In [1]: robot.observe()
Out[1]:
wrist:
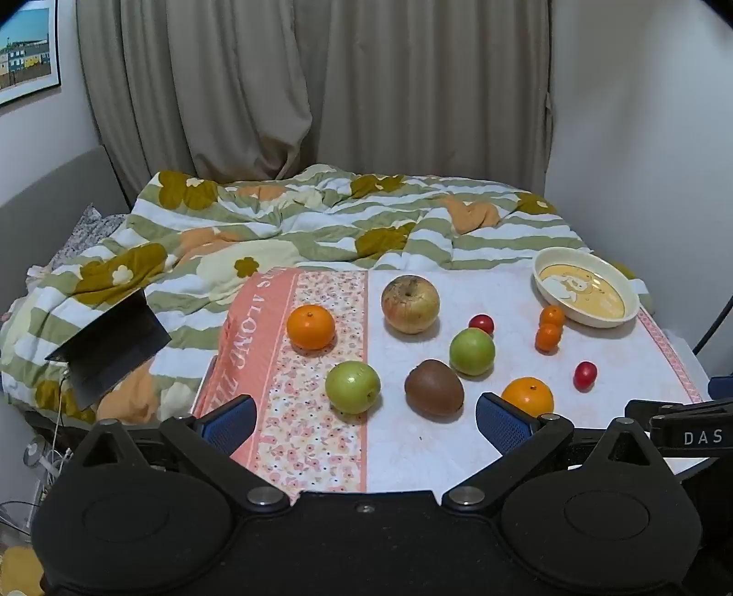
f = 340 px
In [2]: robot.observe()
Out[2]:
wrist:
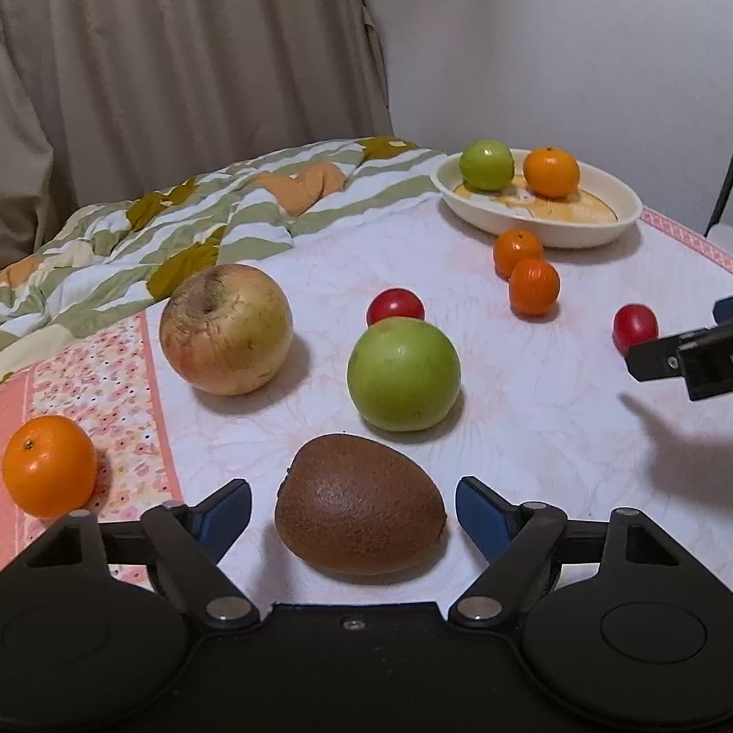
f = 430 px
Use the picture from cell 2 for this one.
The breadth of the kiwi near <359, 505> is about 62 mm.
